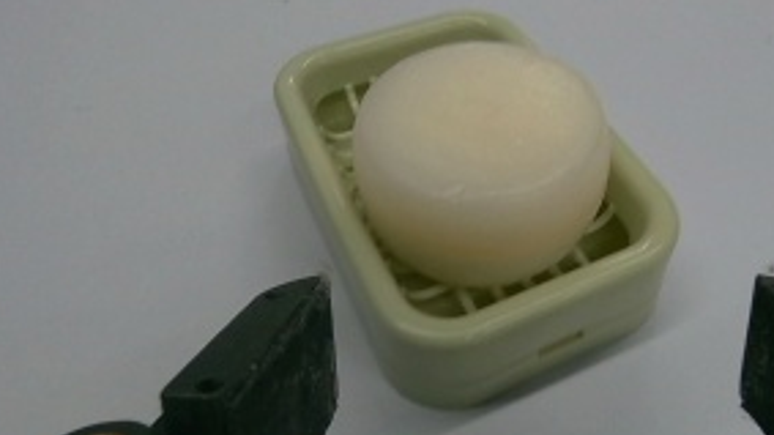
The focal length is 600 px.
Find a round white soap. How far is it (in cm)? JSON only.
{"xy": [482, 127], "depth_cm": 14.3}
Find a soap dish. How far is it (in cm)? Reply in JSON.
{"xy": [460, 340], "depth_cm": 13.6}
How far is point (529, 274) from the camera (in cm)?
14.8
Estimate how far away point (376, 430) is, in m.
0.155
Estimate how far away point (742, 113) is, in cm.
22.8
